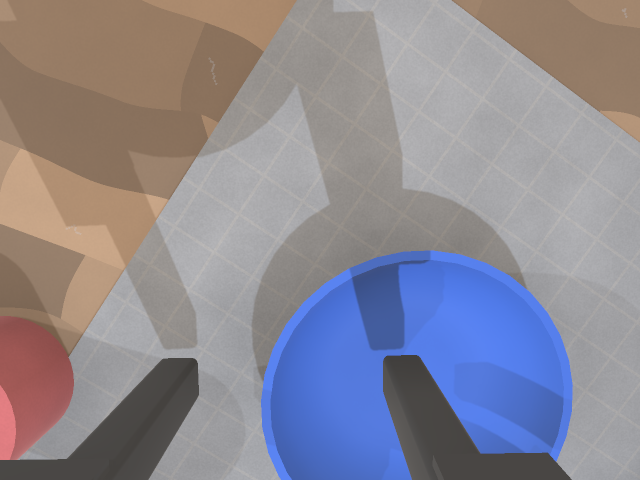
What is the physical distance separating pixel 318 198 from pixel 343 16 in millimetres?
63

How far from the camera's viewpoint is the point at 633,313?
6.33 inches

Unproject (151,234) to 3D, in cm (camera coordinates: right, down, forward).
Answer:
(-6.0, -0.2, 15.0)

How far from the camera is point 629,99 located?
0.502 ft

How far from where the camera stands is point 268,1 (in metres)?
0.144

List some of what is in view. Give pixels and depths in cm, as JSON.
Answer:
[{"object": "bowl", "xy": [433, 320], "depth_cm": 15.4}]

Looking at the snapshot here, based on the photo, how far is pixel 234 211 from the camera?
0.494 feet

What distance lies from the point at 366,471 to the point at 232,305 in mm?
79

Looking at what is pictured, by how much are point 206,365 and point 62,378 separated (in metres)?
0.049

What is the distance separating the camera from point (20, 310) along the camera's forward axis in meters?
0.152

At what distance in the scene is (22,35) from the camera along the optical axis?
0.467 ft

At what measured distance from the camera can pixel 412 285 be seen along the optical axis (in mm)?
147

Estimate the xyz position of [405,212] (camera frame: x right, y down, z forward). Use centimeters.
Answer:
(3.1, -1.0, 15.3)

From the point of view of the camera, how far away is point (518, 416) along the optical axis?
151 mm

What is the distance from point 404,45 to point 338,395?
12.8 cm
